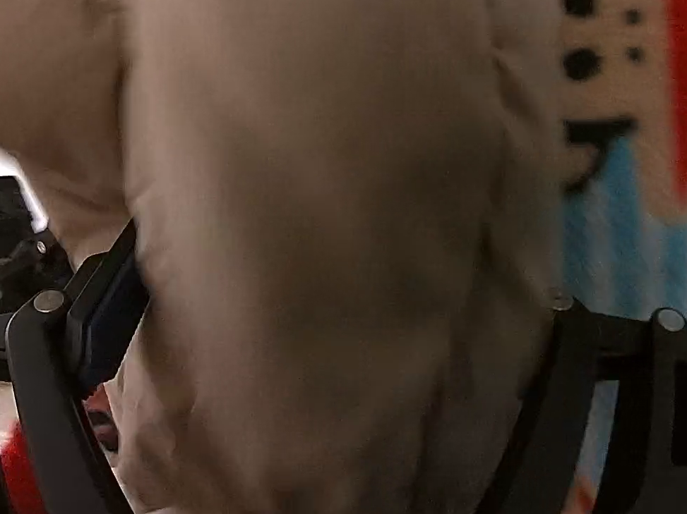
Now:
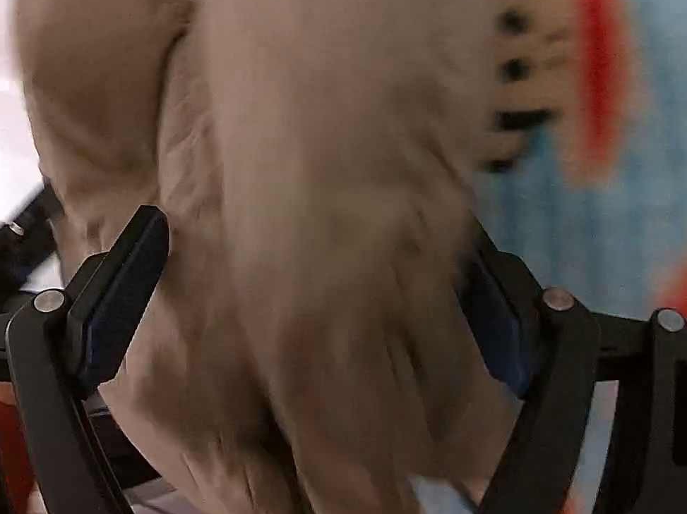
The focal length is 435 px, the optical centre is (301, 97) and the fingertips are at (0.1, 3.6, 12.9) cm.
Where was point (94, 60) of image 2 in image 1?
[35, 99]
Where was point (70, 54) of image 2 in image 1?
[6, 98]
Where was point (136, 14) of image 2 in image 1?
[70, 34]
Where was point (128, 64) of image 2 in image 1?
[76, 96]
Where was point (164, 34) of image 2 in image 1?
[111, 53]
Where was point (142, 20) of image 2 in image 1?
[78, 40]
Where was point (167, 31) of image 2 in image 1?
[115, 48]
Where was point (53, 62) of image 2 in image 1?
out of view
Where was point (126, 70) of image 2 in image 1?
[76, 104]
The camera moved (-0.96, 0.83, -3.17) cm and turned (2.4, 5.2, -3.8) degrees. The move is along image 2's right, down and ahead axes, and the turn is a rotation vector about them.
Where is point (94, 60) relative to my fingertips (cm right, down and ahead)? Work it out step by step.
Same point in image 1: (35, 99)
Lens distortion: too large to triangulate
Estimated depth ≈ 13.3 cm
Right of the camera ≈ -6.9 cm
Down from the camera ≈ -1.2 cm
From the fingertips = (right, down, depth) − fingertips = (-6.9, -1.2, 13.3) − (0.1, 3.6, 12.9) = (-7.0, -4.8, 0.4) cm
Is that point where the fingertips would close? no
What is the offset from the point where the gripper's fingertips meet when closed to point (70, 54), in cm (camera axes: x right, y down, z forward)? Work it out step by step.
Same point in image 1: (6, 98)
Lens distortion: too large to triangulate
Estimated depth ≈ 13.0 cm
Right of the camera ≈ -7.7 cm
Down from the camera ≈ -1.4 cm
From the fingertips = (right, down, depth) − fingertips = (-7.7, -1.4, 13.0) − (0.1, 3.6, 12.9) = (-7.8, -5.0, 0.1) cm
Is that point where the fingertips would close? no
